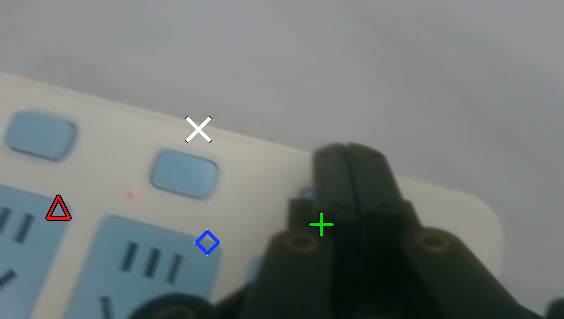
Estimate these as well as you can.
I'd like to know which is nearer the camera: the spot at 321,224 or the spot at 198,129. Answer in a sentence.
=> Of the two, the spot at 321,224 and the spot at 198,129, the one nearest the camera is the spot at 321,224.
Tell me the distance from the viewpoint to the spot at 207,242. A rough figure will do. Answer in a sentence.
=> Measured from the camera, the spot at 207,242 is 11 centimetres away.
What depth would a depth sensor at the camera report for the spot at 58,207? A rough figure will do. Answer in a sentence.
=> The camera sees the spot at 58,207 at a depth of 11 centimetres.
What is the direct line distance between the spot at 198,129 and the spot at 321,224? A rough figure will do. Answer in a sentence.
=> A string stretched from the spot at 198,129 to the spot at 321,224 would measure 6 centimetres.
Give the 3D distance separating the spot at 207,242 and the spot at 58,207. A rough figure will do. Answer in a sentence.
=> Measured point to point, the spot at 207,242 and the spot at 58,207 are 4 centimetres apart.
